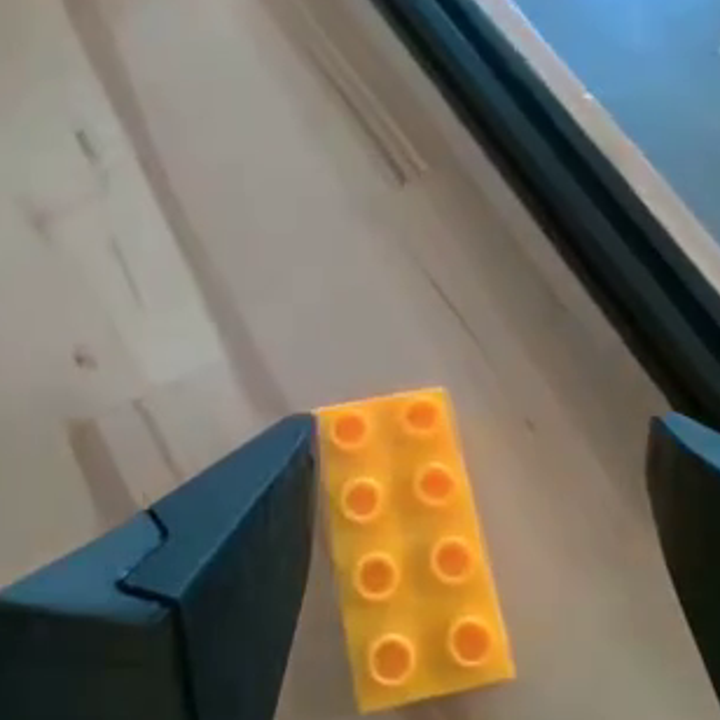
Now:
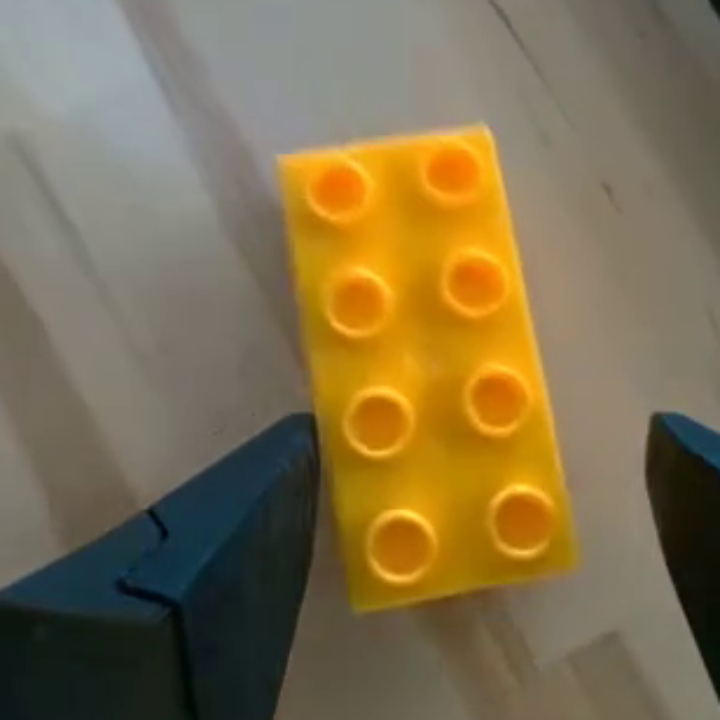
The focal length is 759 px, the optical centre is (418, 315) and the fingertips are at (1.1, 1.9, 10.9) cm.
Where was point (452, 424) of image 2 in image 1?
[424, 576]
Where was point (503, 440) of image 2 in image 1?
[458, 587]
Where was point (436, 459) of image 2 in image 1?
[414, 600]
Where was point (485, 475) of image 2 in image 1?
[446, 610]
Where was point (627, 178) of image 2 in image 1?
[544, 419]
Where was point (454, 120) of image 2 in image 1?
[423, 385]
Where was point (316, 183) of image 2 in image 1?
[336, 425]
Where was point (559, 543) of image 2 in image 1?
[497, 657]
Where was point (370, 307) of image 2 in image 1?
[370, 501]
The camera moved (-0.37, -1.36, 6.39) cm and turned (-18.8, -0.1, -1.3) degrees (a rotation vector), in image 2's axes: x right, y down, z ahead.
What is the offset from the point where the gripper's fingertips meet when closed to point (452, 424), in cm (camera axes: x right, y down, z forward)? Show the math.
Match in image 1: (424, 576)
Lens distortion: small
Corrected for the turn = (424, 576) rotated by (18.8, 0.1, 1.3) degrees = (422, 317)
Disparity in y = 317 - 424 = -107 px
Pixels from centre = 317 - 315 = 2 px
Depth = (focal length * move down - pixels from centre * move ahead) / disparity = (759 * (-1.36) - 2 * 6.39) / (-107) = (-1032.24 - 12.78) / (-107) = -1045.02 / (-107) = 9.8 cm
Right of the camera = (x - centre x) * depth / focal length = (452 - 418) * 9.8 / 759 = 0.4 cm
Down from the camera = (y - centre y) * depth / focal length = (424 - 315) * 9.8 / 759 = 1.4 cm
Offset = (right, down, depth) - fingertips = (0.4, 1.4, 9.8) - (1.1, 1.9, 10.9) = (-0.7, -0.5, -1.1) cm
Between the fingers? yes
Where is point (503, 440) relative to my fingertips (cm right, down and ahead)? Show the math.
Match in image 1: (458, 587)
Lens distortion: small
Corrected for the turn = (458, 587) rotated by (18.8, 0.1, 1.3) degrees = (454, 328)
Disparity in y = 328 - 440 = -112 px
Pixels from centre = 328 - 315 = 13 px
Depth = (focal length * move down - pixels from centre * move ahead) / disparity = (759 * (-1.36) - 13 * 6.39) / (-112) = (-1032.24 - 83.07) / (-112) = -1115.31 / (-112) = 10.0 cm
Right of the camera = (x - centre x) * depth / focal length = (503 - 418) * 10.0 / 759 = 1.1 cm
Down from the camera = (y - centre y) * depth / focal length = (440 - 315) * 10.0 / 759 = 1.6 cm
Offset = (right, down, depth) - fingertips = (1.1, 1.6, 10.0) - (1.1, 1.9, 10.9) = (0.0, -0.3, -0.9) cm
Between the fingers? yes
